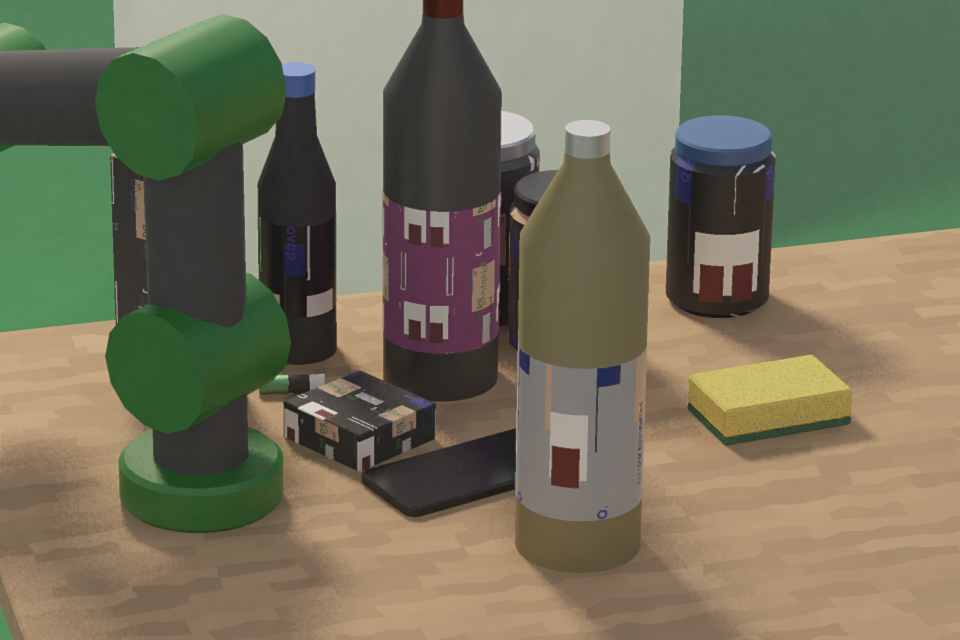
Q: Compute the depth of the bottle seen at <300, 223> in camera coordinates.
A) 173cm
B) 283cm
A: B
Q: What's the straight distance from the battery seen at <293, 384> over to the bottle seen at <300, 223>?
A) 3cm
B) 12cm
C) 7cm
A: B
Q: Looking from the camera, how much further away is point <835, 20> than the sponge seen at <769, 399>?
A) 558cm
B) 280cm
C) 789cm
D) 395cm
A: B
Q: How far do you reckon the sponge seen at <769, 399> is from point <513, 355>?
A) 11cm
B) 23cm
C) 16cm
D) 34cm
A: B
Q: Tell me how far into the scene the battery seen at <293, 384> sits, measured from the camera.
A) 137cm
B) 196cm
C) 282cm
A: C
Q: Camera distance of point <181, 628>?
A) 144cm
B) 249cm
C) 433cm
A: B
